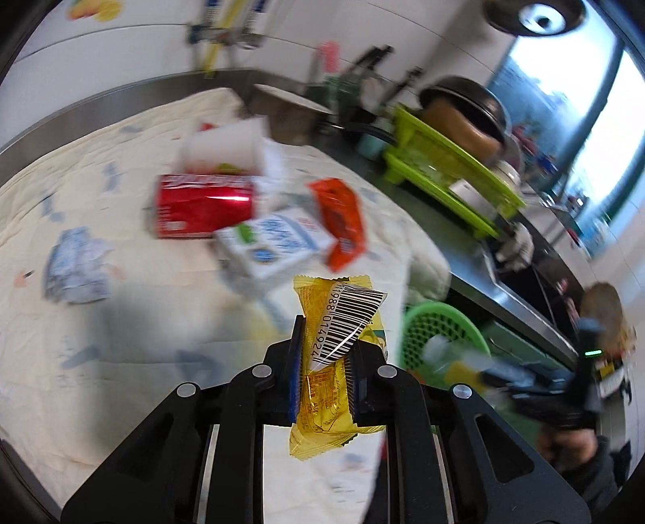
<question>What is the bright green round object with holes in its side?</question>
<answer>A plastic basket</answer>
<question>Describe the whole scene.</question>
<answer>A black gripper holds a crumpled yellow wrapper with a barcode above a table covered by a pale, stained cloth. Other litter-like items sit on the cloth, including a red can, a small white and blue box, an orange wrapper and a crumpled bluish piece. Behind the table is a tiled kitchen with a counter, a green dish rack and a window, and another handheld device is visible at the right.</answer>
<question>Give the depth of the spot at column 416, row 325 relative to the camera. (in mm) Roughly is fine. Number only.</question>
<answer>479</answer>
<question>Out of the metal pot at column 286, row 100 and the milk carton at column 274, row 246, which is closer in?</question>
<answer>milk carton</answer>
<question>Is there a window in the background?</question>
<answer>Yes, there is a window at the upper right.</answer>
